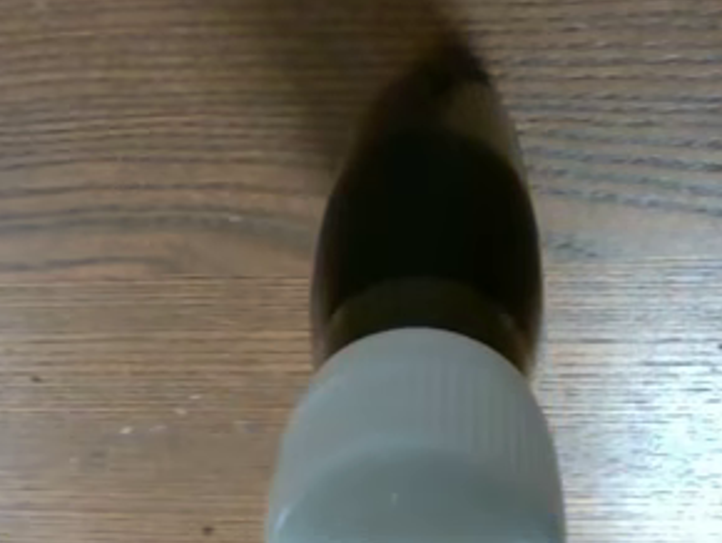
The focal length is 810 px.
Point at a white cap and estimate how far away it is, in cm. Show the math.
Pixel: (414, 506)
Endpoints: (270, 498), (561, 498)
Apparent span = 561 - 270 = 291 px
Real span ≈ 2.8 cm
Distance = focal length * real span / apparent span = 810 * 2.8 / 291 = 7.8 cm
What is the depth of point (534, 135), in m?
0.172
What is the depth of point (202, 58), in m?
0.171
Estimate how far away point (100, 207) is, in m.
0.186
